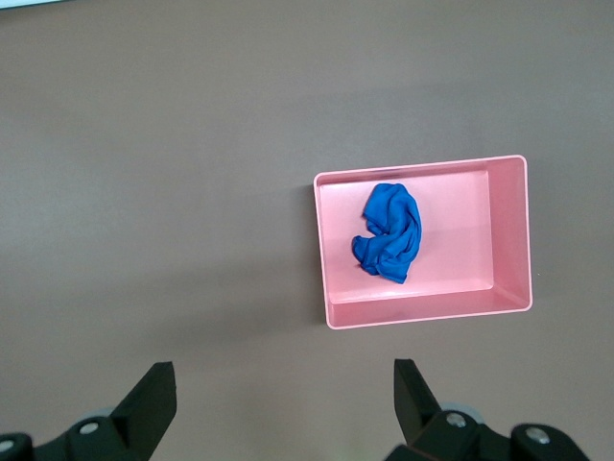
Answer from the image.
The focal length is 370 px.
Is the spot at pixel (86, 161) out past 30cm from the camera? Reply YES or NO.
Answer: YES
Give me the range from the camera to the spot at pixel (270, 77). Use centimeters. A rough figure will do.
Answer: 63
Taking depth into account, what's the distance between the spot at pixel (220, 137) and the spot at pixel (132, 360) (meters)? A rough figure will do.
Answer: 0.43
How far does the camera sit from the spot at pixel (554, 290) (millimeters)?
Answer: 663
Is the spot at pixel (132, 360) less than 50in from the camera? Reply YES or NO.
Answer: YES
